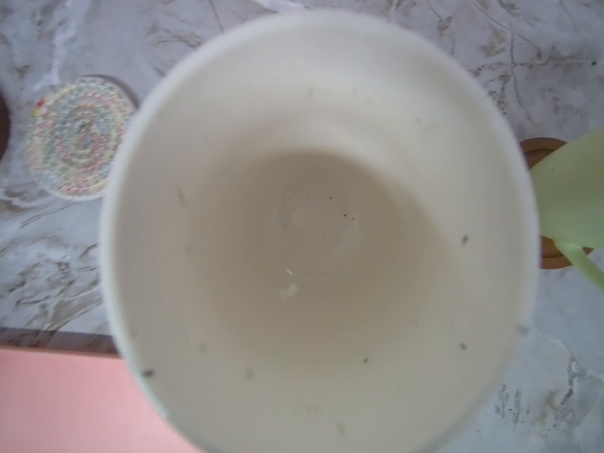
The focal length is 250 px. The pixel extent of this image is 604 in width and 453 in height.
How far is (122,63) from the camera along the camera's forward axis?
252mm

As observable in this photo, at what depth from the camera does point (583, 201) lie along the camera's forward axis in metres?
0.149

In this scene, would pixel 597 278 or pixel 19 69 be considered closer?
pixel 597 278

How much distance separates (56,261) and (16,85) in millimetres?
163

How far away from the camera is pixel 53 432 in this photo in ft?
0.768

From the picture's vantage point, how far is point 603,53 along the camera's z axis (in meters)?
0.226

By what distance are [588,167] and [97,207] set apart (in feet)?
1.236

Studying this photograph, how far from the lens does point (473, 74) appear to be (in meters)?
0.232

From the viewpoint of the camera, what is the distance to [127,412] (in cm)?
23.1

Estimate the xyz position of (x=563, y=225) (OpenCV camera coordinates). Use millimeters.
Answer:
(188, -1, 171)

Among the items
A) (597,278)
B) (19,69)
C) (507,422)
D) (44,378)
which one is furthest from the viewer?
(19,69)

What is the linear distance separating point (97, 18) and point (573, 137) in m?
0.467

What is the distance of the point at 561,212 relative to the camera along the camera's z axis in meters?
0.167

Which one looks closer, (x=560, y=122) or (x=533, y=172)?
(x=533, y=172)

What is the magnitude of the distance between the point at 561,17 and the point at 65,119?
0.478 meters

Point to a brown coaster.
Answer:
(540, 148)

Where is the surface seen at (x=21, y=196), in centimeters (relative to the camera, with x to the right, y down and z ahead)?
(-25.7, -2.6, 25.0)

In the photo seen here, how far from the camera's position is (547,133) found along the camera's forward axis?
0.225 m
